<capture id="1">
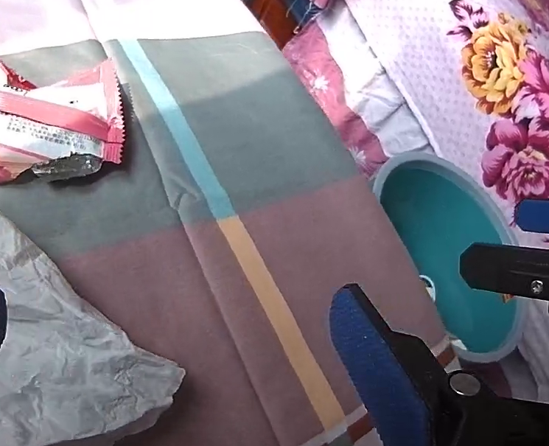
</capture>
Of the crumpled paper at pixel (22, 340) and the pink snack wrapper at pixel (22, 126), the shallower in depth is the crumpled paper.
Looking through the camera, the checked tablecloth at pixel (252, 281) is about 24.7cm away.
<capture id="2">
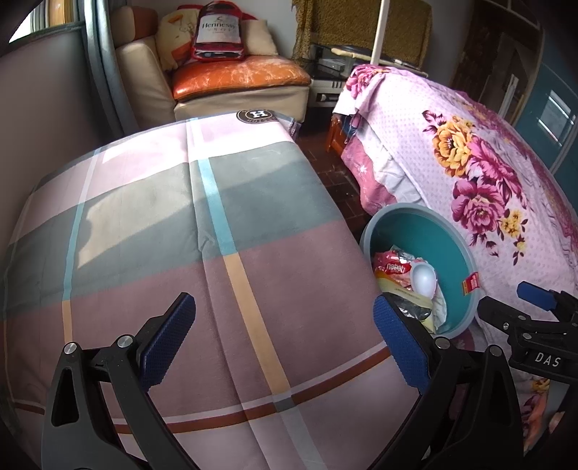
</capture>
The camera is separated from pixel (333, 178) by 101.4cm.
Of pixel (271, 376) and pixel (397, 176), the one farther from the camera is pixel (397, 176).
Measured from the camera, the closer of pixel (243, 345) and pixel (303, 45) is pixel (243, 345).
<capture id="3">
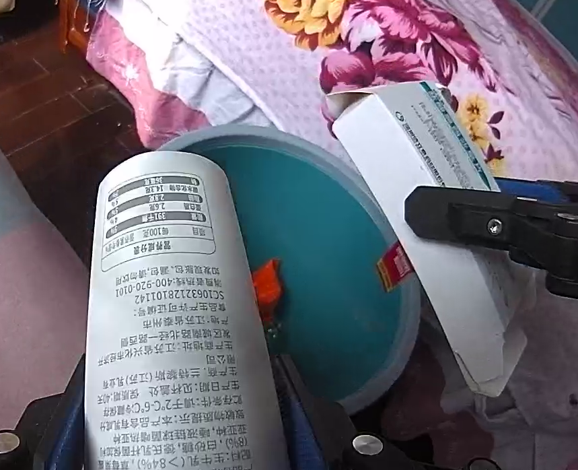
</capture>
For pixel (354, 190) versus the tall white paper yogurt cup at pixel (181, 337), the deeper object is pixel (354, 190).
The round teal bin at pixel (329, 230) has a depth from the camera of 39.8cm.
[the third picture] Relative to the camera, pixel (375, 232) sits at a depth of 36.0cm.
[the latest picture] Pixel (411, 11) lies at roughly 34.9cm from the camera.
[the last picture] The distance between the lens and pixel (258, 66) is 43.5cm.
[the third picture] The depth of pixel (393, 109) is 15.3cm.
